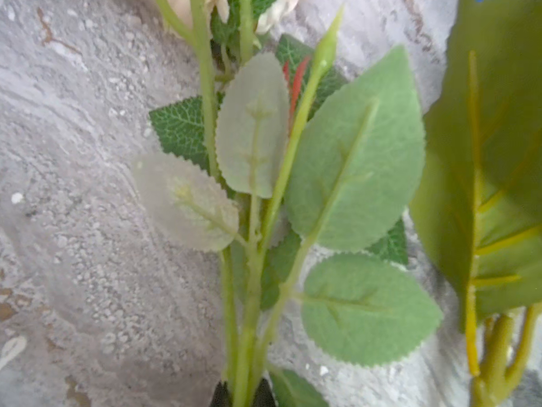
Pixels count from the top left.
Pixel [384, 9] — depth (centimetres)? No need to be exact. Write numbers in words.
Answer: nineteen centimetres
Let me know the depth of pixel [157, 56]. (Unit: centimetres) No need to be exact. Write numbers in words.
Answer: twelve centimetres
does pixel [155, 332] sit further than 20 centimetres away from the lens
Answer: no
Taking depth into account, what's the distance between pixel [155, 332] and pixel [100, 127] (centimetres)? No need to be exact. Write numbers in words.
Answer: seven centimetres
